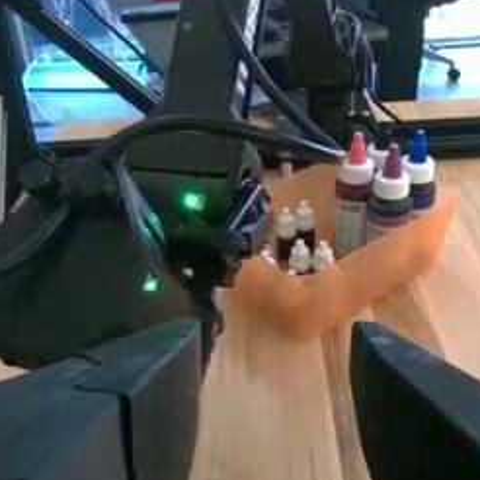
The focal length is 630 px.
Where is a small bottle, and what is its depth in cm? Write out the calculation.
Pixel: (391, 188)
Endpoints: (387, 230), (394, 147)
Apparent size = √((394 - 387)² + (230 - 147)²) = 83 px
Actual size ≈ 6.6 cm
Distance from the camera = focal length × actual size / apparent size = 630 × 6.6 / 83 = 50.1 cm
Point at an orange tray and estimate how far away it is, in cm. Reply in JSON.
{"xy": [309, 303], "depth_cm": 47.0}
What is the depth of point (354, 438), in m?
0.403
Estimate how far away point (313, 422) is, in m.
0.416
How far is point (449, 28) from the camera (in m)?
3.484
